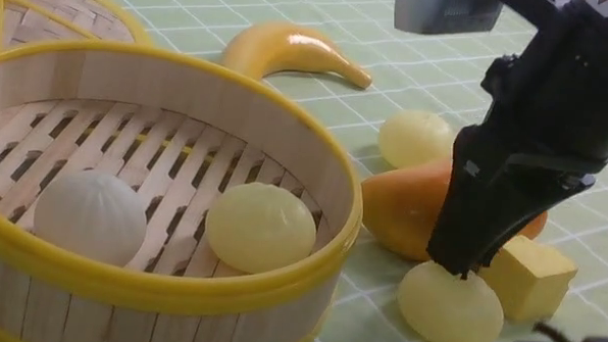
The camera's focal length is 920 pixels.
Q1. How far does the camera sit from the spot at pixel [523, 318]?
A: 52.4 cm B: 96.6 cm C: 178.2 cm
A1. A

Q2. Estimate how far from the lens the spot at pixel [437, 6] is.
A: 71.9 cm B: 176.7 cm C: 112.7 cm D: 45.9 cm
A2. D

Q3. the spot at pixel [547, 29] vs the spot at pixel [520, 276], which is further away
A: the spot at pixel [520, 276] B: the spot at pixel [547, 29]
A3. A

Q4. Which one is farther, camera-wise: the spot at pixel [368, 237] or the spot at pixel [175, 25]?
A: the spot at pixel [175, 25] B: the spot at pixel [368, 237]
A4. A

